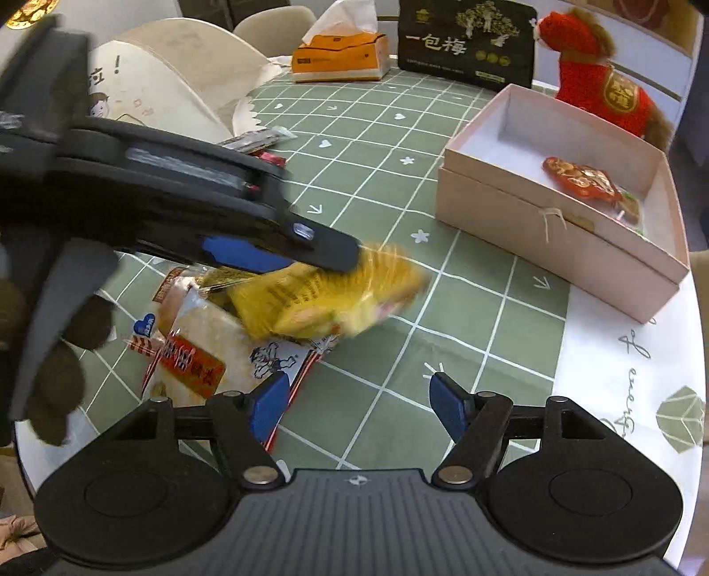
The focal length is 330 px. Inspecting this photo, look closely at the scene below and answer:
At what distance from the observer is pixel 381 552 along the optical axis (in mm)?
38

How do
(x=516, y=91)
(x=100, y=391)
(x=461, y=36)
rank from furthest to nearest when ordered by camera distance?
(x=461, y=36) → (x=516, y=91) → (x=100, y=391)

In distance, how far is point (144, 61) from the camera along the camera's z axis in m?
0.281

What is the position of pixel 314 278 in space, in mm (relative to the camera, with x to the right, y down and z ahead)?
(-22, -10, 160)

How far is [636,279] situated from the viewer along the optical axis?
0.169m

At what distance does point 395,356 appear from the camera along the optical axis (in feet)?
0.660

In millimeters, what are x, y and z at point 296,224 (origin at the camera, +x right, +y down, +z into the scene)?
(-23, -28, 120)

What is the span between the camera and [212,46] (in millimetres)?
477

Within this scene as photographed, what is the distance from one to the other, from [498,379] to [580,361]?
0.063 meters

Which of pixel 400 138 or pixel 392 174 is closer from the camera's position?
pixel 392 174

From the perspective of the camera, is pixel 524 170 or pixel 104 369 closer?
pixel 104 369

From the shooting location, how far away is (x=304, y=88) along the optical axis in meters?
0.457

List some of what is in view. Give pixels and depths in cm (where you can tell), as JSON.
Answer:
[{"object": "black gift box", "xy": [465, 42], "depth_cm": 38.3}, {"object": "rice cracker packet", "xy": [199, 349]}, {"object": "red plush horse", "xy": [607, 89]}, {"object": "white paper bag", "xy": [168, 89], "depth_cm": 30.9}, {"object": "red packet", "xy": [581, 177], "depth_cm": 25.6}, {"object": "orange tissue box", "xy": [341, 55], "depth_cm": 42.3}]

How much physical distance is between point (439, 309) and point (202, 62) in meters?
0.666

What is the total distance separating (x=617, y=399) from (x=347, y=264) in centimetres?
19.6

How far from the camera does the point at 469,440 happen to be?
0.223 feet

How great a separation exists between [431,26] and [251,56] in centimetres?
38.0

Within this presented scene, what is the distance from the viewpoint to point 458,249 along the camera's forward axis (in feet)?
0.798
